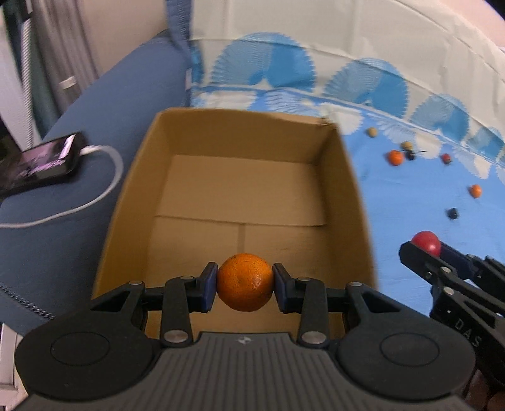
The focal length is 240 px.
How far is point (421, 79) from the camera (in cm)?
45.0
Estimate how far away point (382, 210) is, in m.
0.405
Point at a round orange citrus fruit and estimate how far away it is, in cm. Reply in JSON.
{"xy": [244, 277], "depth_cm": 12.3}
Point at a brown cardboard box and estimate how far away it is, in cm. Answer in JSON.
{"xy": [216, 184], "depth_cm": 38.4}
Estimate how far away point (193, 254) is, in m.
0.322
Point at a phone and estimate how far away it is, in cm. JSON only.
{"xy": [48, 163], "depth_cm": 21.4}
